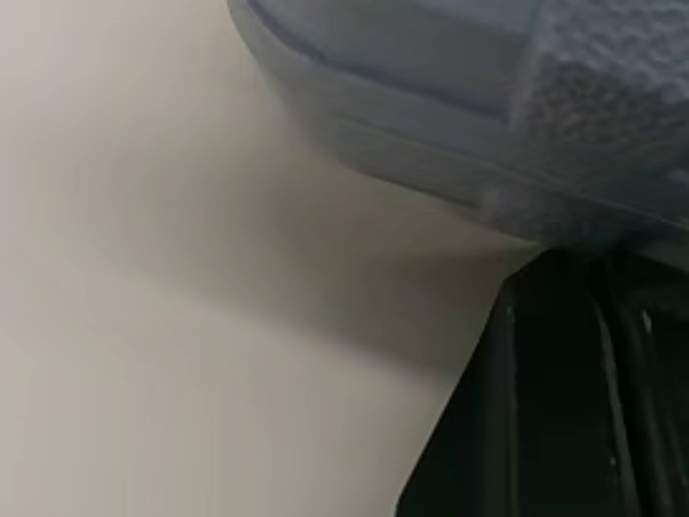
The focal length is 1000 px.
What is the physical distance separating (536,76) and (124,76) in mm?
53

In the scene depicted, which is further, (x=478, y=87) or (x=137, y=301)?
(x=137, y=301)

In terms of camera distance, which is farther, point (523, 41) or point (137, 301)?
point (137, 301)

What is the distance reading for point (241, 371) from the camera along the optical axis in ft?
0.317

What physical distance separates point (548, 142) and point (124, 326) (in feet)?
0.162

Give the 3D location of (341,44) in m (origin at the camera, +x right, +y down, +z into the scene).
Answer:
(0.000, -0.014, 0.064)

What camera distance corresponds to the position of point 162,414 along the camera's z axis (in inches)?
3.79

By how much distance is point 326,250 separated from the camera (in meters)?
0.098

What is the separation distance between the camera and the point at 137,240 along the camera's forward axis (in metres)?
0.099

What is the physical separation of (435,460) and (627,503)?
1.6cm

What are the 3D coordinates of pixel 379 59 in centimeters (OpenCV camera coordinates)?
(0.2, -1.3, 6.4)

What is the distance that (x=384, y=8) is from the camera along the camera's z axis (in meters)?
0.060

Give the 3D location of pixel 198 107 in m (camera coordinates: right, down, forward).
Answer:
(-0.014, -0.015, 0.100)

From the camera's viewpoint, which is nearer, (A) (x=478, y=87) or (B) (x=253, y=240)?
(A) (x=478, y=87)

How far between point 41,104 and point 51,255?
0.048 feet

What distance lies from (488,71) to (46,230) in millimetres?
54

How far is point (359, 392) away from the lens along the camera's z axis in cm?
9.6

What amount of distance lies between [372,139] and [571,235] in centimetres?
1.9

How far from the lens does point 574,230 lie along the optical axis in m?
0.079

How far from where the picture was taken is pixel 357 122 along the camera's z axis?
7.2 centimetres

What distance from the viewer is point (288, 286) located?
0.321ft
